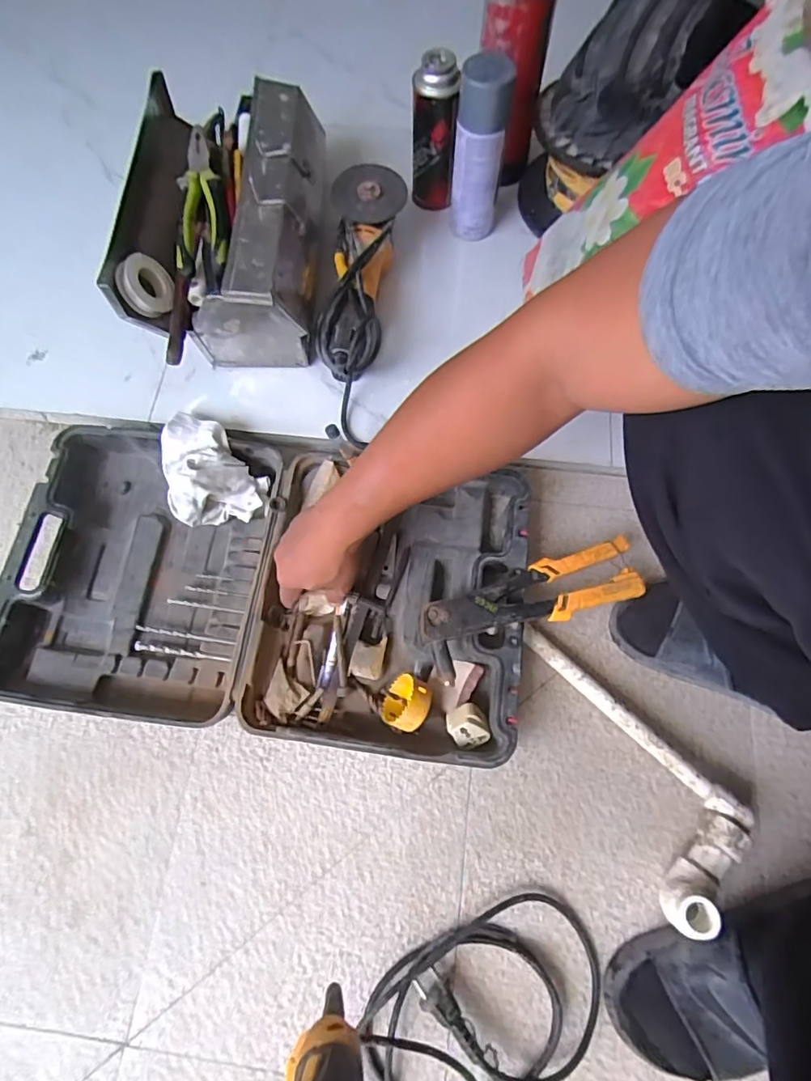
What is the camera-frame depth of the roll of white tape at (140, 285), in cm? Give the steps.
Opposite edges: (144, 253), (144, 317)
True size across the line of sight ~ 7.8 cm
Apparent size = 317 - 253 = 64 px
Focal length ~ 530 px
Distance from the camera = focal length * true size / apparent size = 530 * 7.8 / 64 = 64.6 cm
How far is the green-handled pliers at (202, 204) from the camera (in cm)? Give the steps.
Opposite edges: (213, 114), (213, 294)
True size across the line of sight ~ 22.7 cm
Apparent size = 294 - 114 = 180 px
Distance from the camera = focal length * true size / apparent size = 530 * 22.7 / 180 = 66.8 cm
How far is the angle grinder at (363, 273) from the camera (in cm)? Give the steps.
Opposite edges: (377, 164), (337, 381)
True size across the line of sight ~ 29.7 cm
Apparent size = sqrt((377 - 337)**2 + (381 - 164)**2) = 221 px
Distance from the camera = focal length * true size / apparent size = 530 * 29.7 / 221 = 71.2 cm
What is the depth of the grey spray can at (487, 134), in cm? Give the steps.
Opposite edges: (490, 51), (471, 241)
True size across the line of sight ~ 25.6 cm
Apparent size = sqrt((490 - 471)**2 + (241 - 51)**2) = 191 px
Distance from the camera = focal length * true size / apparent size = 530 * 25.6 / 191 = 71.0 cm
